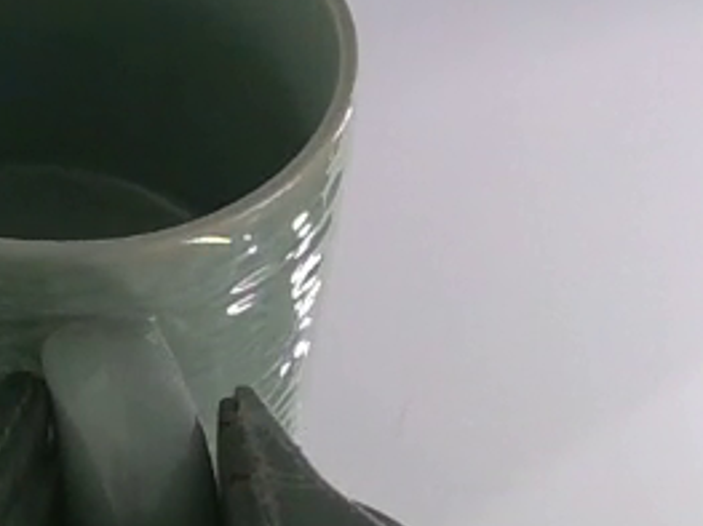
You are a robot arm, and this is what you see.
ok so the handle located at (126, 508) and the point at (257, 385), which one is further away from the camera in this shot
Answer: I think the point at (257, 385).
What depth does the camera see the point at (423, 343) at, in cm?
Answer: About 92.1 centimetres from the camera.
